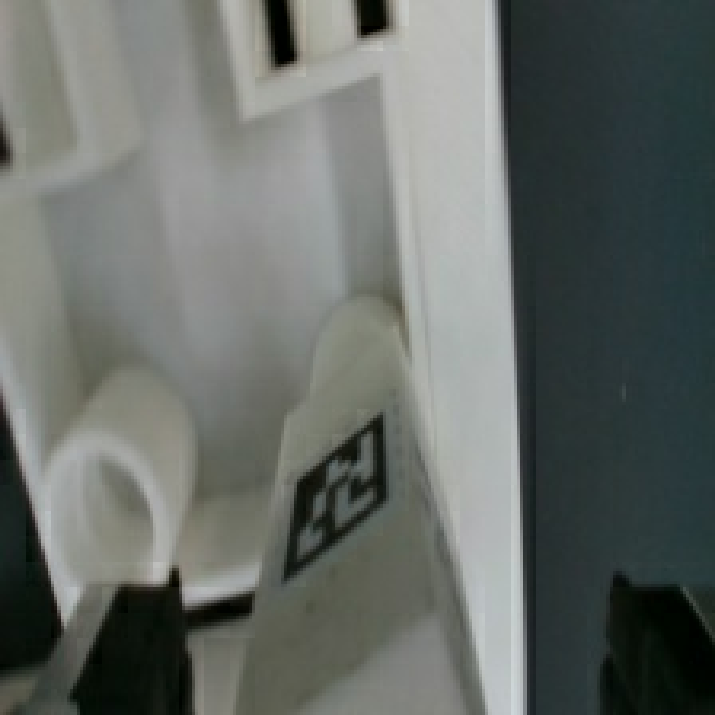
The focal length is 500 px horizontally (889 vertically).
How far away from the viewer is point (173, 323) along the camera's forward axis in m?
0.147

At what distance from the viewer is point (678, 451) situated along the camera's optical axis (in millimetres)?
161

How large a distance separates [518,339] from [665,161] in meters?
0.049

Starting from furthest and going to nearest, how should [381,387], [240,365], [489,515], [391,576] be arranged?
[240,365] > [489,515] > [381,387] > [391,576]

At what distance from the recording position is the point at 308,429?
11.5 cm

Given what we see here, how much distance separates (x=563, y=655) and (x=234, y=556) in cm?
11.4

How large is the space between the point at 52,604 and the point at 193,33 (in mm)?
116

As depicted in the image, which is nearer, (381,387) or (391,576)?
(391,576)

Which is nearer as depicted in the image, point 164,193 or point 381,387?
point 381,387

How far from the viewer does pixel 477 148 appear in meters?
0.112

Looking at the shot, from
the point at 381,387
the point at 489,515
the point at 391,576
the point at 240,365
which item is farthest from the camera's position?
the point at 240,365

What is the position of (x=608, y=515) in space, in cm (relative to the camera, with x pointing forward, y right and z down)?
(16.5, 8.0, 3.0)

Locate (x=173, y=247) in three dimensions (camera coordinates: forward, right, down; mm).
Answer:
(143, -53, -17)

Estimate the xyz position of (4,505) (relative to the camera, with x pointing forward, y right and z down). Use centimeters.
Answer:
(16.0, -11.4, 2.8)

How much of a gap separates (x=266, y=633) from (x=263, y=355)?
0.249 ft

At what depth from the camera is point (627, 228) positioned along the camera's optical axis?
0.147 meters

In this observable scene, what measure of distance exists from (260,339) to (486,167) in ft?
0.236

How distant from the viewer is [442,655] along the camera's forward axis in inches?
2.48

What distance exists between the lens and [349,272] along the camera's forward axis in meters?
0.146

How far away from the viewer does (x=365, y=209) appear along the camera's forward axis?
0.143 m

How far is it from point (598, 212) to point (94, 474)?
0.495 ft

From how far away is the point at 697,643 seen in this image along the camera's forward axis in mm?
73
